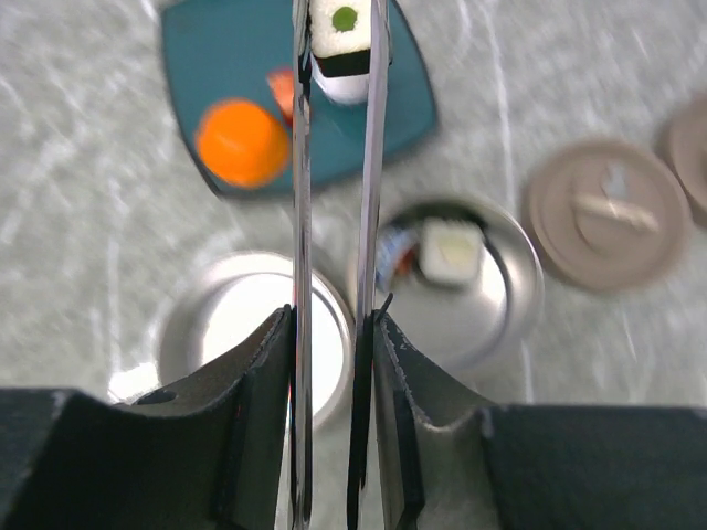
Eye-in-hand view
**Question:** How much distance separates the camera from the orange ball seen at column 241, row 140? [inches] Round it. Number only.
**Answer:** 11

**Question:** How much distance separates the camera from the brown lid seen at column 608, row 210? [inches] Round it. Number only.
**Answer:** 11

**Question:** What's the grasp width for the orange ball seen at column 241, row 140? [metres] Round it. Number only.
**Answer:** 0.06

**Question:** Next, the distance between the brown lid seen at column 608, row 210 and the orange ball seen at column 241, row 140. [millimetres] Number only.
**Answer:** 247

